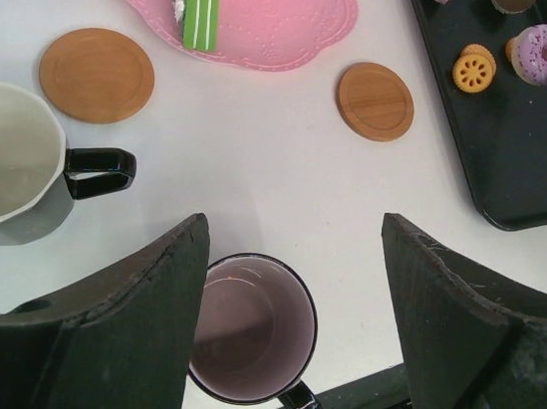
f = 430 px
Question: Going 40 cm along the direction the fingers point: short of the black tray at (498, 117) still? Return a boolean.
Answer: False

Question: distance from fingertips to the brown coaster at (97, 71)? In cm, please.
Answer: 29

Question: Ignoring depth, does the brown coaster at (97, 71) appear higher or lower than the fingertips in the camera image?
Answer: Higher

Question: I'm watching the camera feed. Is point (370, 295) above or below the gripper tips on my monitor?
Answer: Below

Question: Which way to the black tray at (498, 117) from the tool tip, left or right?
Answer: right

